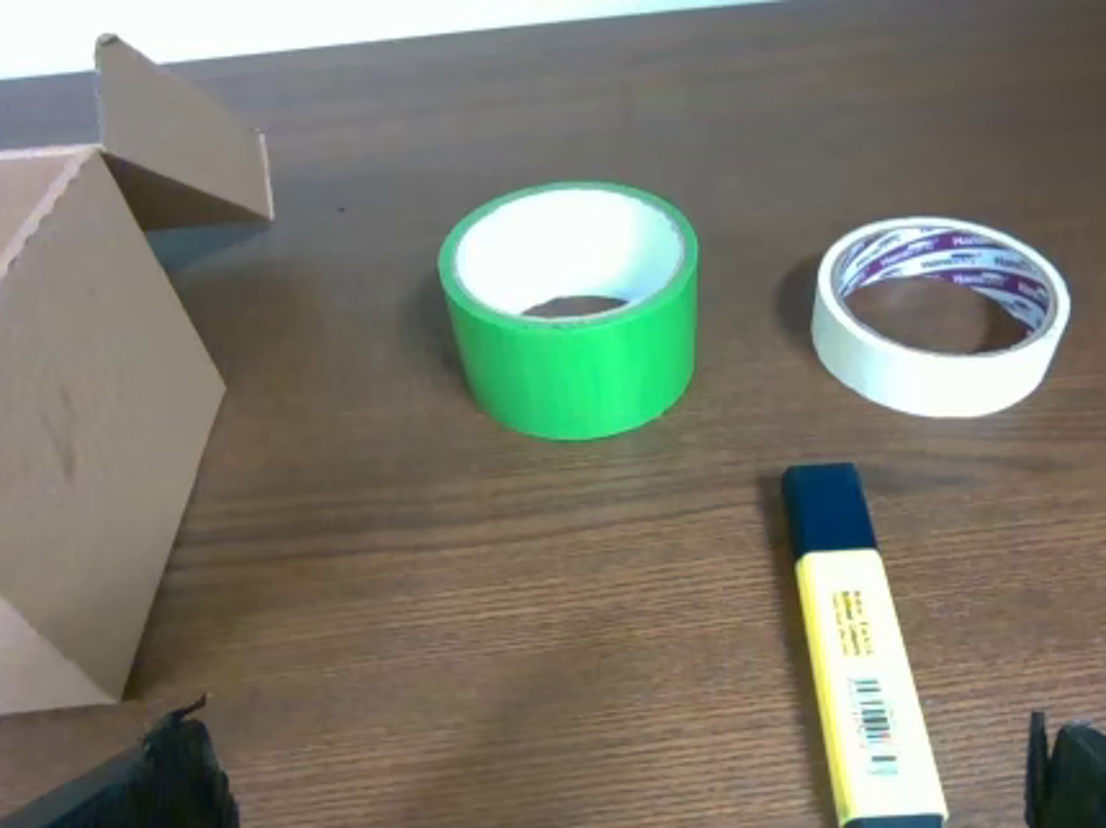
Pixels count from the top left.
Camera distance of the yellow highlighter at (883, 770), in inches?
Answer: 8.0 in
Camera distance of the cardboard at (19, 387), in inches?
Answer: 8.1 in
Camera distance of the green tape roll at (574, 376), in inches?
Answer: 10.9 in
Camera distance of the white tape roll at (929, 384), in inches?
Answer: 11.5 in
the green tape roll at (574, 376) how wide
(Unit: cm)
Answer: 8.2 cm
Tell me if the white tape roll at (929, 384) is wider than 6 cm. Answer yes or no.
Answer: yes
